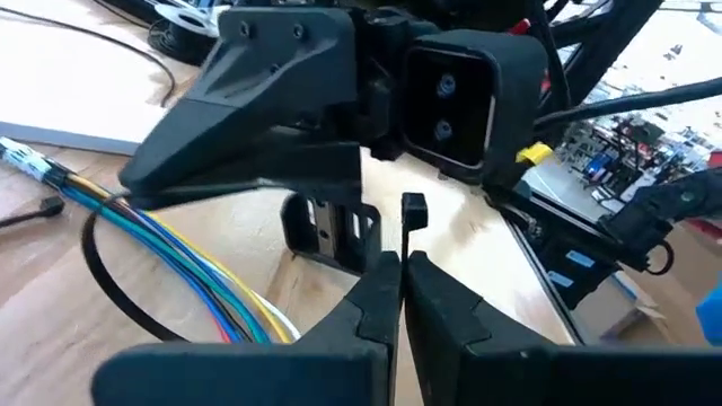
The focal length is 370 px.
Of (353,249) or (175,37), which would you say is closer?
(353,249)

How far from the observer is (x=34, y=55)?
25.0cm

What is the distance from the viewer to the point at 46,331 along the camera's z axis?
12.2cm

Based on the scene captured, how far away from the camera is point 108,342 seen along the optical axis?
0.128m

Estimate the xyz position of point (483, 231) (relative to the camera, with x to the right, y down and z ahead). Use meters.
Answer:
(0.126, 0.028, 0.387)

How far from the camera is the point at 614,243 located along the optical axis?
52.7cm

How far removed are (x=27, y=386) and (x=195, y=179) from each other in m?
0.079

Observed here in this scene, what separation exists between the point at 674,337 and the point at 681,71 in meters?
2.290

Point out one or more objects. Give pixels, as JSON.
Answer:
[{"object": "black zip tie", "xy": [113, 290]}]

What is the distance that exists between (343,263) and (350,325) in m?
0.135

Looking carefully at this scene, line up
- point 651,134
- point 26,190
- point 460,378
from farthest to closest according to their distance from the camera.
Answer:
point 651,134, point 26,190, point 460,378

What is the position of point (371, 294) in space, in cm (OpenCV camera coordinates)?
(0.2, 1.8, 7.5)

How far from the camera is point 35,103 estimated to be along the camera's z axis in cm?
19.5

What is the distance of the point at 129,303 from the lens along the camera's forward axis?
0.142 m

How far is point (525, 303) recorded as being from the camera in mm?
299

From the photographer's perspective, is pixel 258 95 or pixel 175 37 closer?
pixel 258 95

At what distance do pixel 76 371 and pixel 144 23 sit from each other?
411 mm

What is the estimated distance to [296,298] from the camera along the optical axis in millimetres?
187
